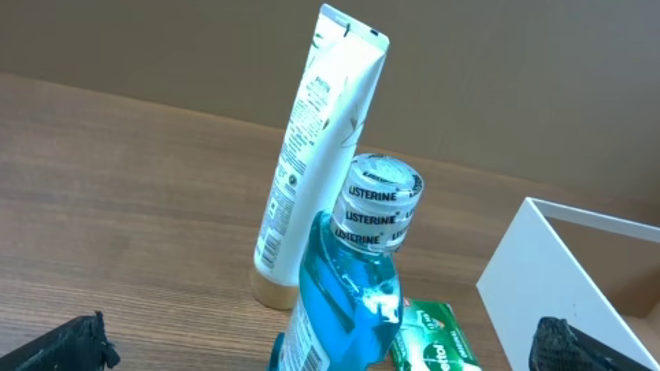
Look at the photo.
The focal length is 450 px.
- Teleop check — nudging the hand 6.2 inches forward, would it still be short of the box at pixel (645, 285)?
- Yes
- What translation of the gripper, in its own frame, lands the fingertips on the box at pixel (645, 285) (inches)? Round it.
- Right: 12 inches, down: 8 inches and forward: 10 inches
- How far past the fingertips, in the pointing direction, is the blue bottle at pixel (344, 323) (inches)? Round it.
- Roughly 3 inches
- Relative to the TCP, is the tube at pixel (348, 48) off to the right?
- Yes
